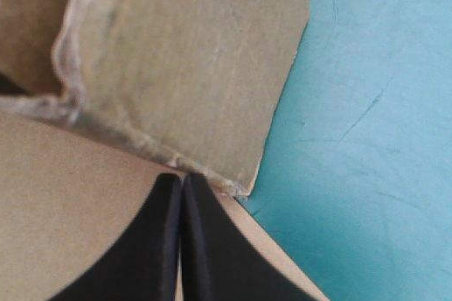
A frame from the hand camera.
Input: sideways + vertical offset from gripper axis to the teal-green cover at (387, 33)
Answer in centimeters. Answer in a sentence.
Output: You point straight at the teal-green cover at (387, 33) after moving 10.5 cm to the right and 2.3 cm up.
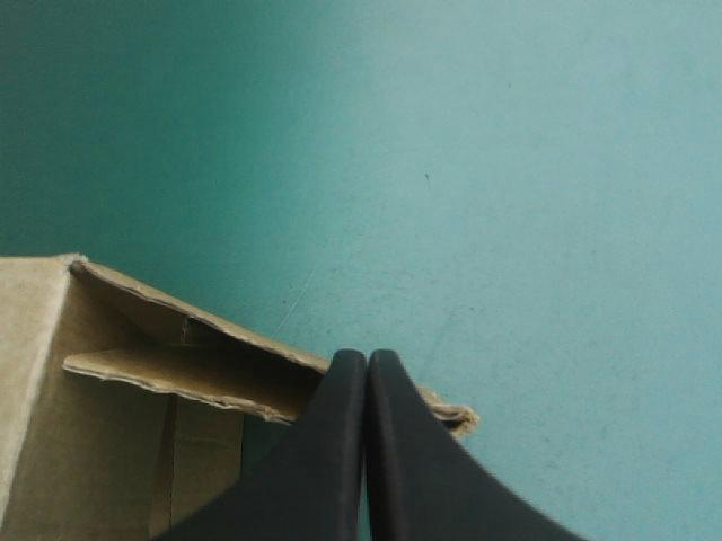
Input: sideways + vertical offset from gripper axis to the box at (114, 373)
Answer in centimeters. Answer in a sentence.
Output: You point straight at the box at (114, 373) after moving 5.7 cm to the left and 0.0 cm up.
